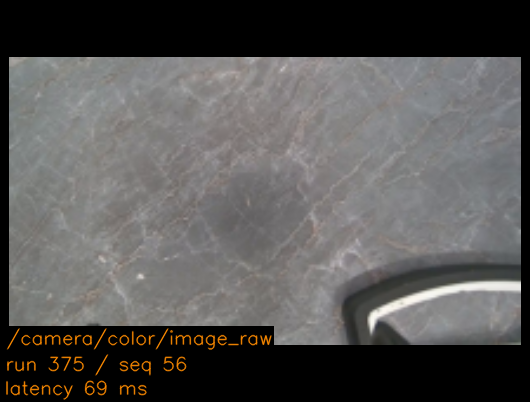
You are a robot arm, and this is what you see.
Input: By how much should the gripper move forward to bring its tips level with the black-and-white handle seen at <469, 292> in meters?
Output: 0.059 m.
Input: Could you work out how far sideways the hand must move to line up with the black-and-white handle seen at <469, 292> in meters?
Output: Right 0.142 m.
